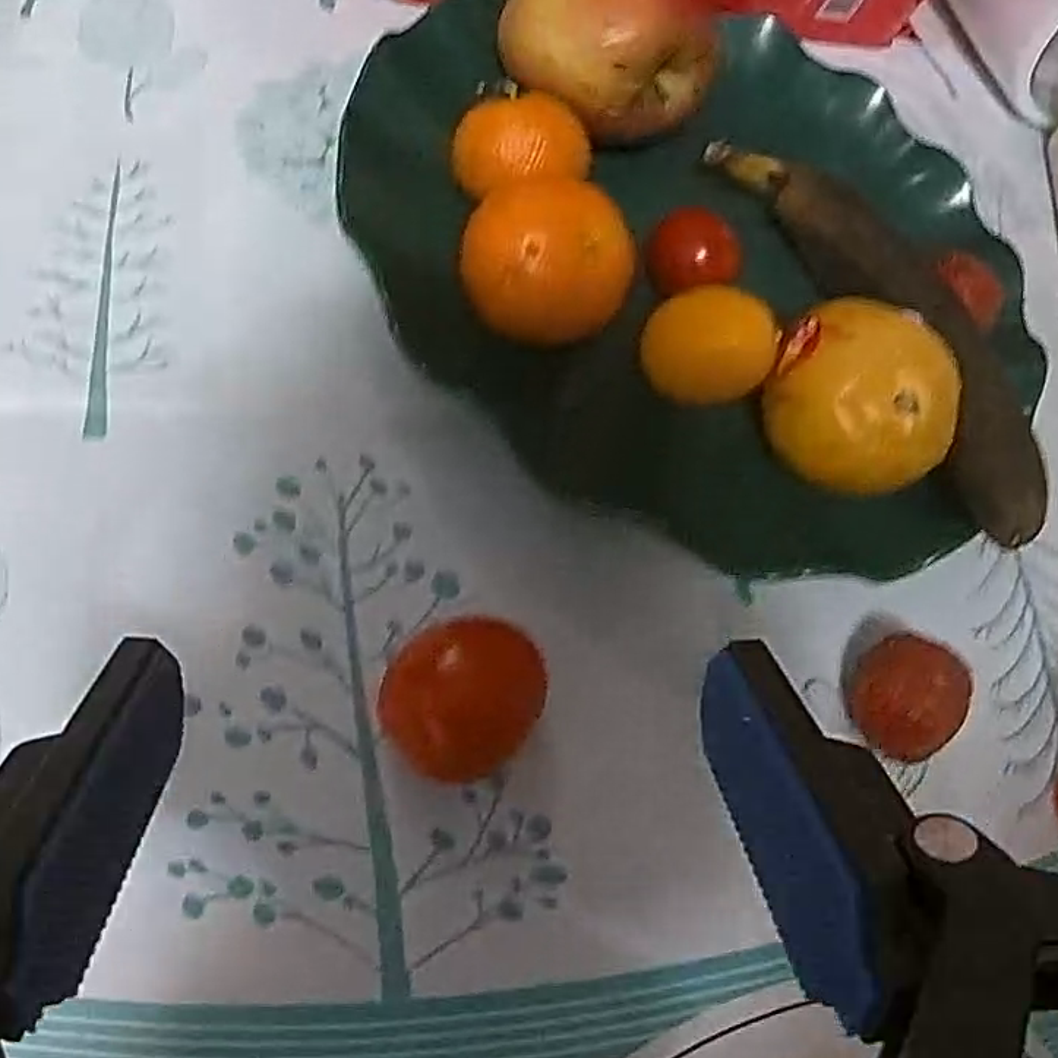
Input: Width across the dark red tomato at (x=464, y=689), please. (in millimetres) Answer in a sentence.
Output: I'd estimate 35mm.
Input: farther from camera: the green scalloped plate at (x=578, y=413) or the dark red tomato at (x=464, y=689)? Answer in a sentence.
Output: I think the green scalloped plate.
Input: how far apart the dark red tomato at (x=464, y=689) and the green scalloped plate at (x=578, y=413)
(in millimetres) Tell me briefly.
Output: Somewhere around 86mm.
